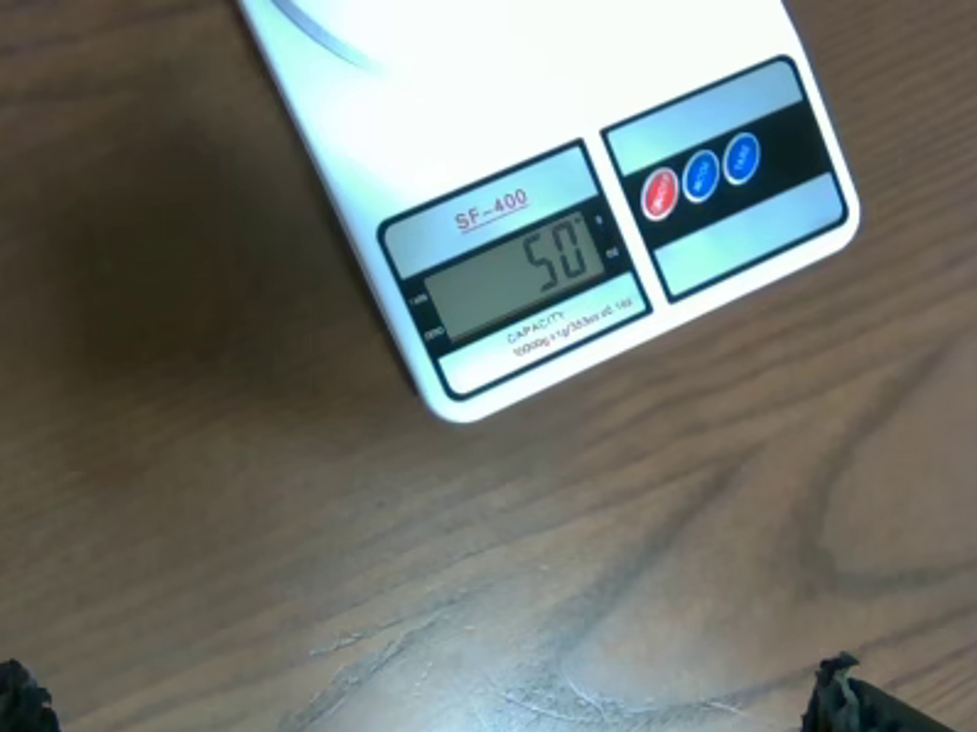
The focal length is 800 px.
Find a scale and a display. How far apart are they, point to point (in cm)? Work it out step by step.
Scale: at (578, 151), depth ~ 23.2 cm
Display: at (538, 266), depth ~ 23.1 cm
Difference in the image plane ~ 3.6 cm
Depth difference = 23.2 - 23.1 = 0.1 cm
Total distance = sqrt(difference in the image plane**2 + depth difference**2) = sqrt(3.6**2 + 0.1**2) = 3.6 cm
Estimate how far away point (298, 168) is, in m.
0.24
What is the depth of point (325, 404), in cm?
24.0
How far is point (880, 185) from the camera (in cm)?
26.7
